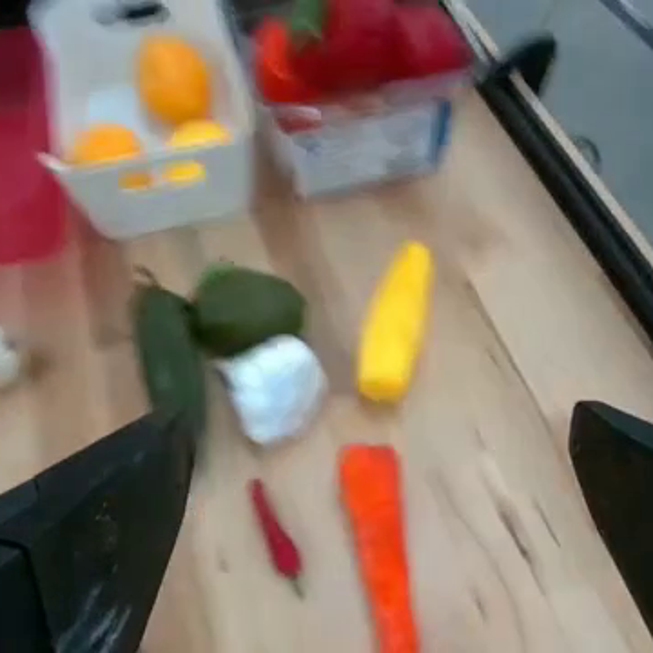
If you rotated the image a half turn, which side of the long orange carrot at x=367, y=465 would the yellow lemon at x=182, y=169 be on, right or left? right
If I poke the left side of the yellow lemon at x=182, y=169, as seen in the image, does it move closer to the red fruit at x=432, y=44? yes
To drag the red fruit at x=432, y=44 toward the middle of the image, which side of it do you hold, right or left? left
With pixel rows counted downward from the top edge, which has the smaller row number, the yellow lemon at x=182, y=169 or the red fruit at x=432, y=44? the red fruit
